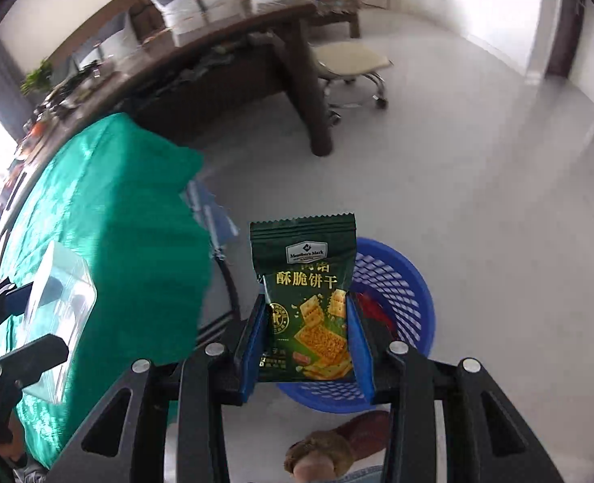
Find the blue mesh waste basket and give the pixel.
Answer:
[401, 286]

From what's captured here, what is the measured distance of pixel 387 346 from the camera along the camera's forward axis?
0.076 m

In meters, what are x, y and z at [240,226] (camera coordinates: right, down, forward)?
(-0.166, -0.042, 0.710)

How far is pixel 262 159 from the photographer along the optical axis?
81.0cm

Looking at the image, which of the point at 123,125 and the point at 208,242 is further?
the point at 123,125

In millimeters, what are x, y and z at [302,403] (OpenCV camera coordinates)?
(6, 214, 279)

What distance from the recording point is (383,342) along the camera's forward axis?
8.0cm

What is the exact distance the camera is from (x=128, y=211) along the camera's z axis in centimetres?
21.0

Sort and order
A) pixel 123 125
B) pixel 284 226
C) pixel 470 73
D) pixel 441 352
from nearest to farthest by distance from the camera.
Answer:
pixel 284 226, pixel 123 125, pixel 441 352, pixel 470 73

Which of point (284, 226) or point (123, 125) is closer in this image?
point (284, 226)

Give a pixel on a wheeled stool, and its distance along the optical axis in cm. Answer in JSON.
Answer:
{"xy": [353, 64], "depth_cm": 64.5}

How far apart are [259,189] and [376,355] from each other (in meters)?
0.725

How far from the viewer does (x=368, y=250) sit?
36.3cm

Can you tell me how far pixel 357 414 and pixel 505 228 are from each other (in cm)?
65.8

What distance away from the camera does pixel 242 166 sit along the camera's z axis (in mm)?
814

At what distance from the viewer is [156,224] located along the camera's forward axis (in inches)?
8.86

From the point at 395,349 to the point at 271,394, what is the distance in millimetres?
550

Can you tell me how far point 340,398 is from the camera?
0.296 m

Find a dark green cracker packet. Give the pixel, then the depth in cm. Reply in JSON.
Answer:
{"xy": [305, 294], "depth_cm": 11.0}

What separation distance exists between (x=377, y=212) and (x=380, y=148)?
0.250m
